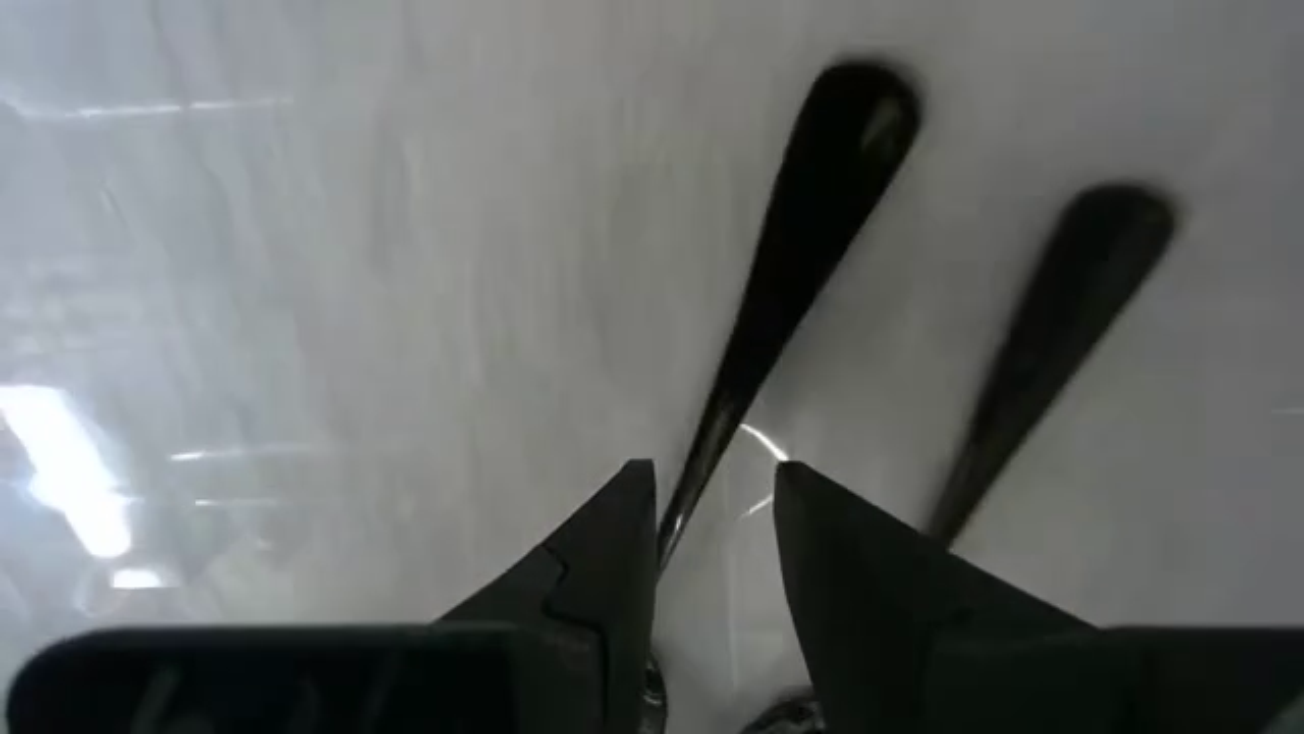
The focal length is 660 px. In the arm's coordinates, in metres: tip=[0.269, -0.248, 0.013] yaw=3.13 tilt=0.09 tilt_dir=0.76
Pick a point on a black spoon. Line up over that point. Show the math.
Black spoon: pixel (1115, 225)
Where the gripper would land: (717, 436)
Error right in the image ≈ 0.061 m
Error up in the image ≈ 0.042 m
Image right, in the arm's axes = (cos(yaw), sin(yaw)) = (cos(3.13), sin(3.13)) = (-1.000, 0.012)
Image up, in the arm's axes = (-sin(yaw), cos(yaw)) = (-0.012, -1.000)
Move = error right · image right + error up · image up = 0.061 · (-1.000, 0.012) + 0.042 · (-0.012, -1.000) = (-0.062, -0.041) m
New position = tip + move = (0.269, -0.248) + (-0.062, -0.041) = (0.207, -0.289) m
Length of the move = √((-0.062)² + (-0.041)²) = 0.074 m
Lined up to begin with (within 0.02 m)? 0.074 ≥ 0.02, so no
